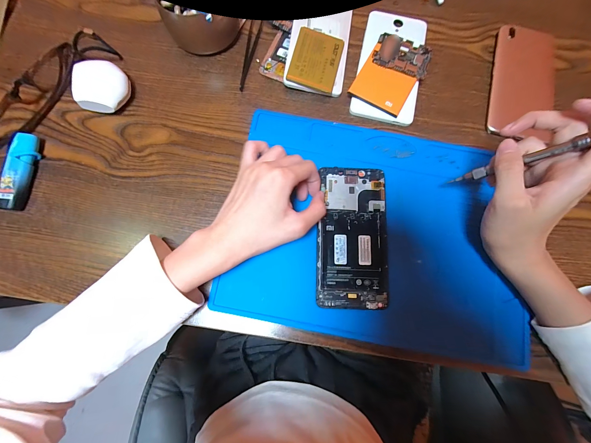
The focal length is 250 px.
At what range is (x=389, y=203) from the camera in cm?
27.5

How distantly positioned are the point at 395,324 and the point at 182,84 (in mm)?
364

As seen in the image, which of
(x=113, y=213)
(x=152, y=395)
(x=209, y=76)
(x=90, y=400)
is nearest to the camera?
(x=113, y=213)

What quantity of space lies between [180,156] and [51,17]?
0.867 feet

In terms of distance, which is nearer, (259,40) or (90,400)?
(259,40)

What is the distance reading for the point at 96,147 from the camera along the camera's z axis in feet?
0.937

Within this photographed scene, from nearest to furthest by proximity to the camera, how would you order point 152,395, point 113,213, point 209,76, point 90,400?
point 113,213 → point 209,76 → point 90,400 → point 152,395

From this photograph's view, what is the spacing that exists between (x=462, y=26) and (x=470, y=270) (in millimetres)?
316

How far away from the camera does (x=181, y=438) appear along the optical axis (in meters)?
0.410

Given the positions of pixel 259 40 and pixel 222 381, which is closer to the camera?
pixel 259 40

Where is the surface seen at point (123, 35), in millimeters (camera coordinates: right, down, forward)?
(-218, -235, 316)

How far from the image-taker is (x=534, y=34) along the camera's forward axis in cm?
31.5

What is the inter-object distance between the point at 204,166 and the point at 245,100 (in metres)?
0.095

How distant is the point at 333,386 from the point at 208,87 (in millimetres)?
432

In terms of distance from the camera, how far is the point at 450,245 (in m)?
0.268

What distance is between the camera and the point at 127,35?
0.316 meters

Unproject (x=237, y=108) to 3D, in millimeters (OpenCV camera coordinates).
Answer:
(-70, -136, 300)

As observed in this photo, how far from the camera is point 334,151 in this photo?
28.7 cm

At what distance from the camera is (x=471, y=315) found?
25.4 centimetres

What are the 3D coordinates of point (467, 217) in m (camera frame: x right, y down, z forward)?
(0.189, -0.004, 0.276)

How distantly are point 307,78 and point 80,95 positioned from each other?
24.9cm

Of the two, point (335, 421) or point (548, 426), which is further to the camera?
point (548, 426)

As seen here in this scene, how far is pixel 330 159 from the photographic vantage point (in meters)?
0.286
